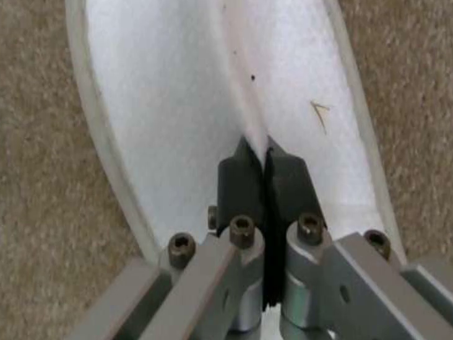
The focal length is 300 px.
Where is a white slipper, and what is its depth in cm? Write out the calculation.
Pixel: (208, 36)
Edges: (91, 132), (355, 66)
Size in the image = sqrt((355 - 91)**2 + (132 - 66)**2) = 272 px
Physical size ~ 12.5 cm
Depth = focal length * physical size / size in the image = 300 * 12.5 / 272 = 13.8 cm
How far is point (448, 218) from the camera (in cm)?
14.8
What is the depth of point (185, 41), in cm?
13.3
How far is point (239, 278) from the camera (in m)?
0.08
